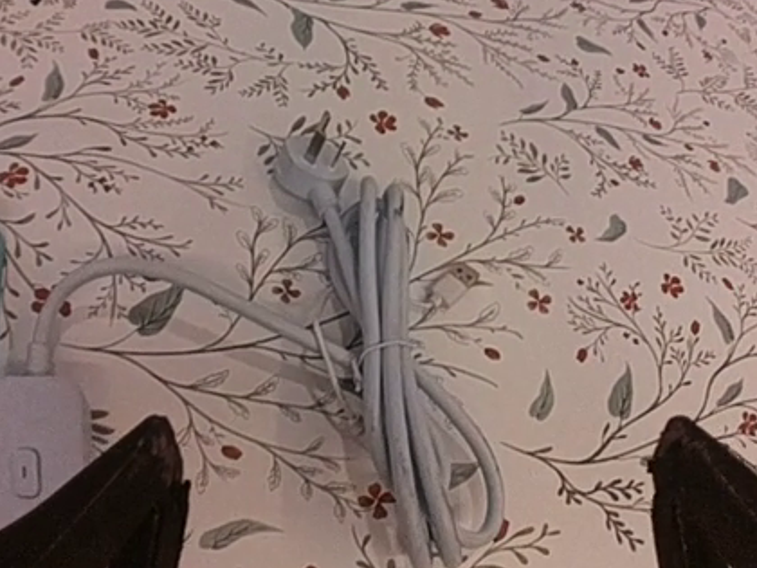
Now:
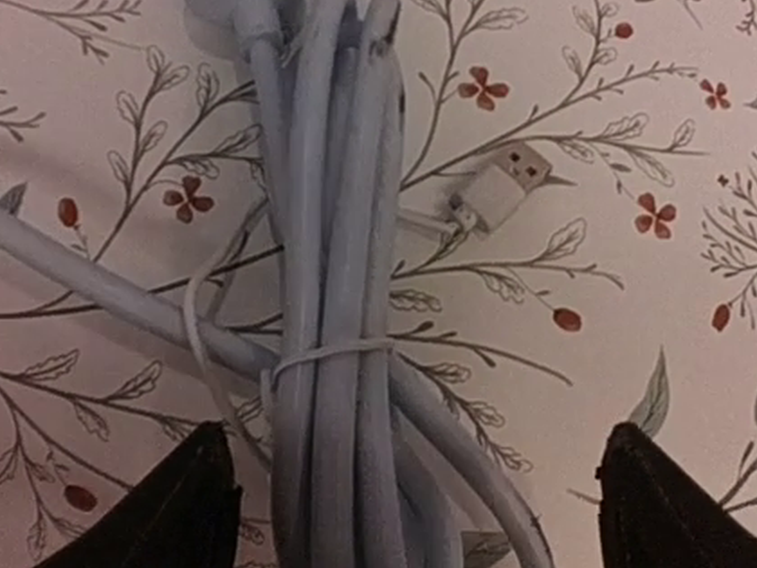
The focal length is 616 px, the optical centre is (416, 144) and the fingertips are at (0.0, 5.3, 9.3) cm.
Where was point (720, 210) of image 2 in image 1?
[578, 297]
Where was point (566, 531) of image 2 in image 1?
[504, 462]
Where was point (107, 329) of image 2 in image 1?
[245, 358]
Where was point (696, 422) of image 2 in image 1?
[572, 411]
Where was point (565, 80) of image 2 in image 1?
[485, 229]
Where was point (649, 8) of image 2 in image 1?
[535, 185]
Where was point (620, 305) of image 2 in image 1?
[521, 347]
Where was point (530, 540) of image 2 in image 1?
[490, 462]
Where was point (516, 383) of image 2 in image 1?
[467, 385]
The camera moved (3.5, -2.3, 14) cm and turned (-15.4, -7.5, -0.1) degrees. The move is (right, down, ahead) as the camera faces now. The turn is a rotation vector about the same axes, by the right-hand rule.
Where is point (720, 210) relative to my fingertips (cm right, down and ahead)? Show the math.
Same point in image 1: (578, 297)
Lens distortion: too large to triangulate
Estimated depth ≈ 17.3 cm
Right of the camera ≈ 9.3 cm
Down from the camera ≈ 2.0 cm
From the fingertips = (right, down, depth) − fingertips = (9.3, 2.0, 17.3) − (0.0, 5.3, 9.3) = (9.3, -3.3, 8.0) cm
Would the fingertips close on that exact spot? no
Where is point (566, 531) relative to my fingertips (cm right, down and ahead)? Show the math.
Same point in image 1: (504, 462)
Lens distortion: significant, but it mostly cancels in the depth
Without the rotation = (504, 462) rotated by (15.4, 7.5, 0.1) degrees = (576, 279)
Disparity in y = 279 − 531 = -252 px
Pixels from centre = 279 − 144 = 135 px
Depth = (focal length × move down − pixels from centre × move ahead) / disparity = (616 × (-2.3) − 135 × 14) / (-252) = (-1416.8 − 1890) / (-252) = -3306.8 / (-252) = 13.1 cm
Right of the camera ≈ 3.8 cm
Down from the camera ≈ 9.7 cm
From the fingertips = (right, down, depth) − fingertips = (3.8, 9.7, 13.1) − (0.0, 5.3, 9.3) = (3.8, 4.4, 3.8) cm
Would the fingertips close on that exact spot? no
